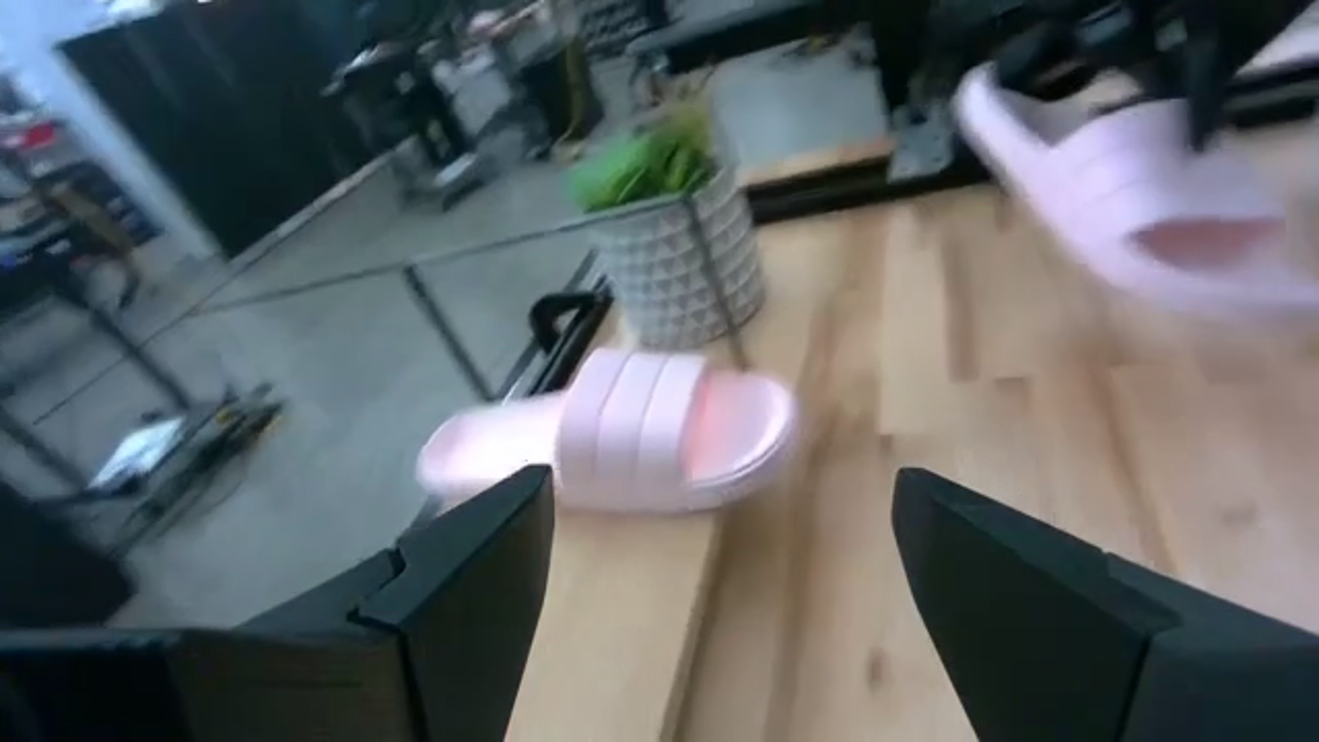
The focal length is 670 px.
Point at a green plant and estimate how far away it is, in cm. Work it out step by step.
Position in the image: (656, 163)
Opposite edges: (582, 208), (709, 134)
Size in pixels = √((709 − 582)² + (208 − 134)²) = 147 px
Physical size ≈ 11.8 cm
Depth = focal length × physical size / size in pixels = 670 × 11.8 / 147 = 53.8 cm
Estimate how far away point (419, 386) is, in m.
2.617
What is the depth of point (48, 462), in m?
2.479
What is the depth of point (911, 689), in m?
0.302
